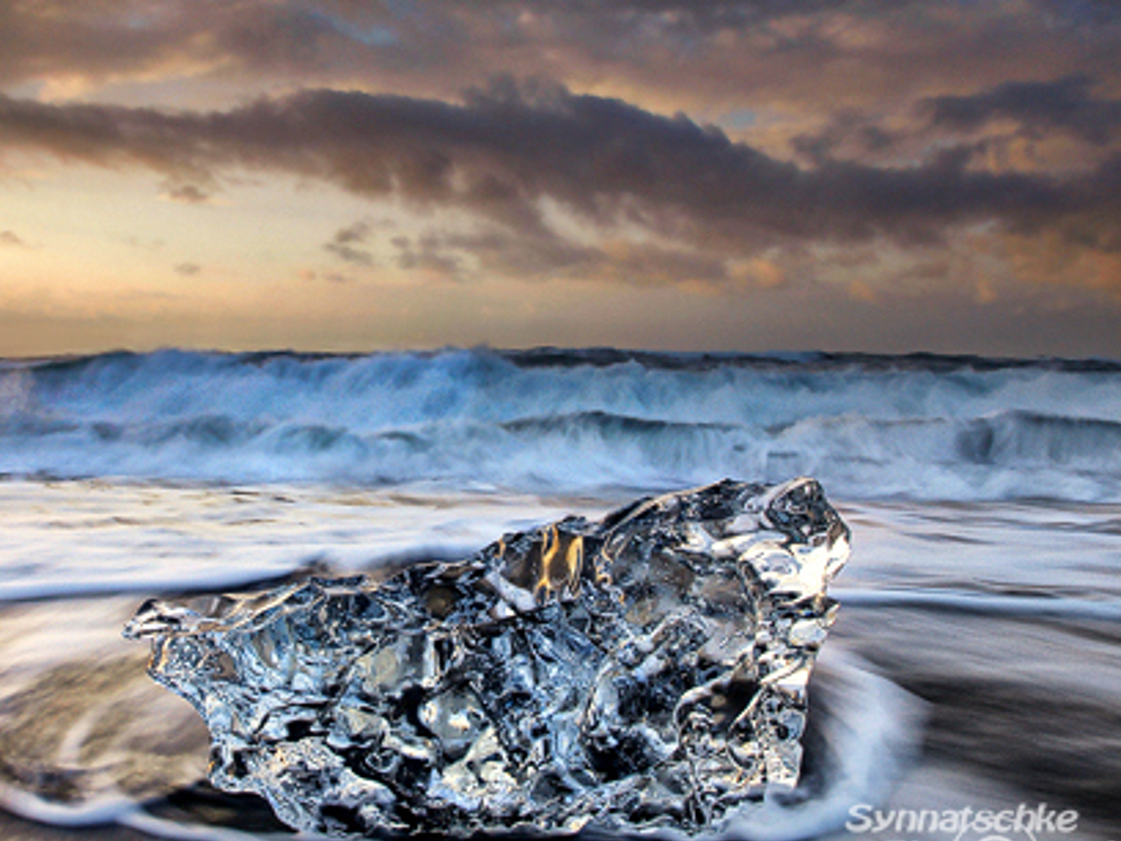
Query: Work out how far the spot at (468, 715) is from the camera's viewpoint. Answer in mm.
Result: About 938 mm.
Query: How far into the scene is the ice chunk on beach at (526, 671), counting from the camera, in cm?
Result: About 95.7 cm.
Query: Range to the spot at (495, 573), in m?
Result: About 1.013 m.
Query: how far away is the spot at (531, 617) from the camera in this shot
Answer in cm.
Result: About 98.4 cm.
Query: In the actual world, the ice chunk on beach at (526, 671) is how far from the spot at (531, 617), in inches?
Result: About 2.3 in.
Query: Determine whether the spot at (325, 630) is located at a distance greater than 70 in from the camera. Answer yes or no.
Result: No.
